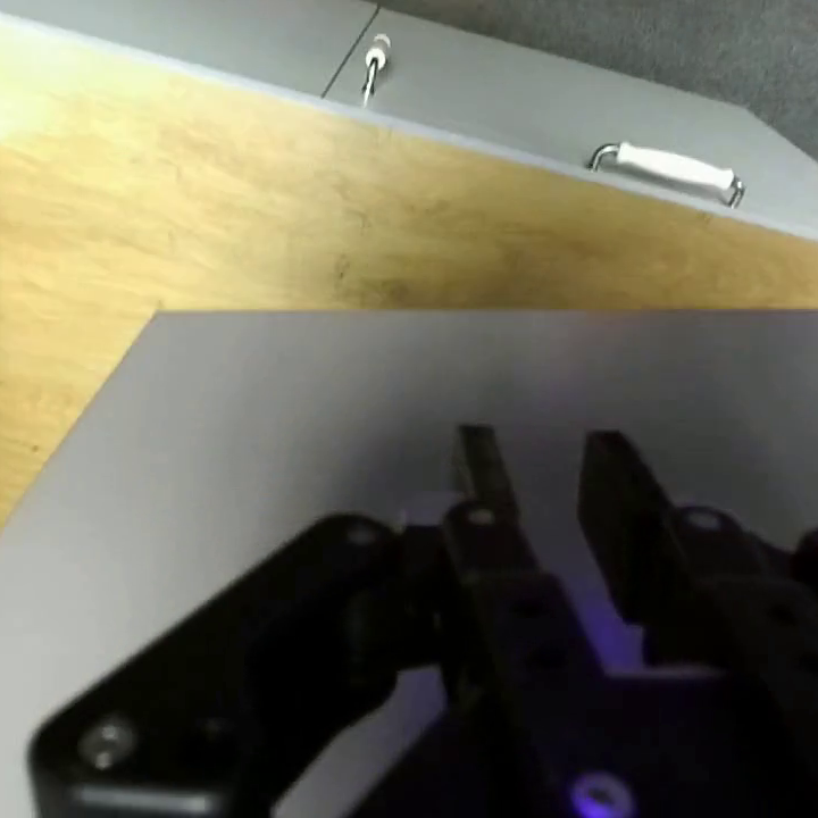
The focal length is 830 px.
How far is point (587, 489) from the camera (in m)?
0.17
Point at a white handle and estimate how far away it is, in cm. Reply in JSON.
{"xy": [678, 168], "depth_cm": 72.3}
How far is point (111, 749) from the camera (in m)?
0.08
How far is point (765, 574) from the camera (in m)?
0.11
